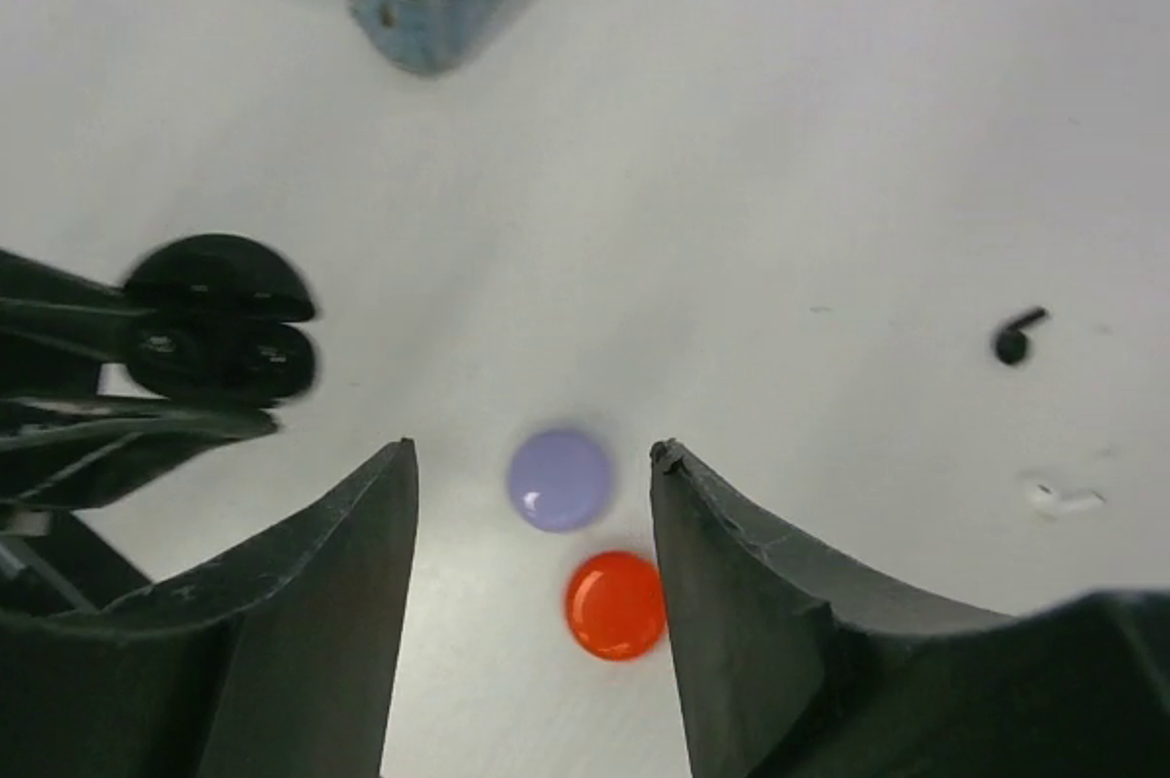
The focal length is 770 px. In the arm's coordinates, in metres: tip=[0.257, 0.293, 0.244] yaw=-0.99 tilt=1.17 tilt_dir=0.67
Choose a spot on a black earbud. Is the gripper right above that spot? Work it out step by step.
Black earbud: pixel (1010, 346)
Spot straight below the gripper: (630, 533)
Error right in the picture ≈ 0.178 m
Error up in the picture ≈ 0.082 m
Picture right, in the arm's axes = (cos(yaw), sin(yaw)) = (cos(-0.99), sin(-0.99)) = (0.549, -0.836)
Picture up, in the arm's axes = (-sin(yaw), cos(yaw)) = (0.836, 0.549)
Move = error right × picture right + error up × picture up = 0.178 × (0.549, -0.836) + 0.082 × (0.836, 0.549) = (0.166, -0.104) m
New position = tip + move = (0.257, 0.293) + (0.166, -0.104) = (0.423, 0.189) m
Length of the move = √(0.166² + (-0.104)²) = 0.196 m
Lined up (within 0.02 m)? 0.196 ≥ 0.02, so no
